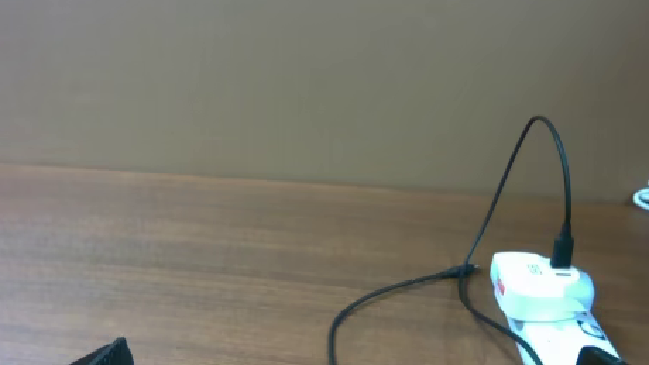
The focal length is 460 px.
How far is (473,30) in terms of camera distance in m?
0.532

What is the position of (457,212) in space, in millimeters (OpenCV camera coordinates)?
(165, 37, 555)

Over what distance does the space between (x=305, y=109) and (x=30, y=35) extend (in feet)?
1.234

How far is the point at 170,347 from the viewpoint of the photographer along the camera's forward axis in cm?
35.3

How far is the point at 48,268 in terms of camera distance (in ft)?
1.498

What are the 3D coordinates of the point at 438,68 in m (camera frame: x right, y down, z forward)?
(0.140, -0.139, 0.557)

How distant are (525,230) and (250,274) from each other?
312 millimetres

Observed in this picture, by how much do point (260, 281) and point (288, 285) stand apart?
27 mm

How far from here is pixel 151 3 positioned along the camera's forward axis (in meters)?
0.586

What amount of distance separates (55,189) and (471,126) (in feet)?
1.808

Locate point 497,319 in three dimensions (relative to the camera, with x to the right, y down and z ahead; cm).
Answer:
(14.7, 11.6, 37.5)

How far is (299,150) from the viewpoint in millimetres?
631

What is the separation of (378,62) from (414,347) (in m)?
0.352

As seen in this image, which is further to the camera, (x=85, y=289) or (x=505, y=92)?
(x=505, y=92)

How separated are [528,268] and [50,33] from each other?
643 millimetres

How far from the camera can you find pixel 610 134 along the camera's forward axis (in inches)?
21.68

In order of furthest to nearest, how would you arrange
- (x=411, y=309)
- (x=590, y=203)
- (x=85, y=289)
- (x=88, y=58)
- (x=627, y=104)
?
1. (x=88, y=58)
2. (x=590, y=203)
3. (x=627, y=104)
4. (x=85, y=289)
5. (x=411, y=309)

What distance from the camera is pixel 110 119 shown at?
2.165 ft

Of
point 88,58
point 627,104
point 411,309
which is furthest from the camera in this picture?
point 88,58

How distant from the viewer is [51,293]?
0.418 meters

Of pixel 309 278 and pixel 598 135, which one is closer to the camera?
pixel 309 278

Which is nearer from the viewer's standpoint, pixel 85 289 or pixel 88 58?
pixel 85 289

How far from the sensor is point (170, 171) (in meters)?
0.678
